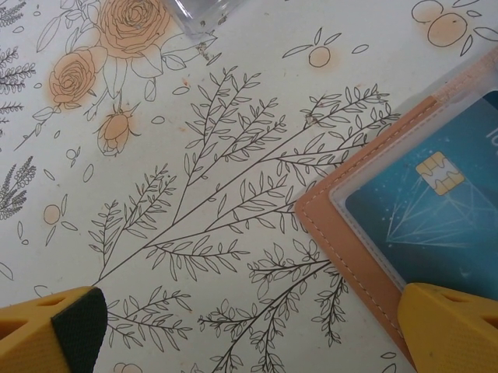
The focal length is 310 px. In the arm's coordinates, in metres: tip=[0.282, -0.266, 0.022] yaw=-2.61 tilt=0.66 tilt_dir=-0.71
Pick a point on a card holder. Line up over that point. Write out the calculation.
Card holder: at (354, 238)
Where the gripper would land: (263, 291)
Offset right in the picture ~ 0.032 m
Offset up in the picture ~ 0.018 m
Picture right, in the arm's axes = (cos(yaw), sin(yaw)) = (cos(-2.61), sin(-2.61)) = (-0.862, -0.507)
Picture up, in the arm's axes = (-sin(yaw), cos(yaw)) = (0.507, -0.862)
Move = offset right * picture right + offset up * picture up = 0.032 * (-0.862, -0.507) + 0.018 * (0.507, -0.862) = (-0.018, -0.032) m
Goal = tip + move = (0.282, -0.266) + (-0.018, -0.032) = (0.264, -0.298) m
Distance to move = sqrt((-0.018)**2 + (-0.032)**2) = 0.037 m
Lined up before the move (within 0.02 m)? 0.037 >= 0.02, so no
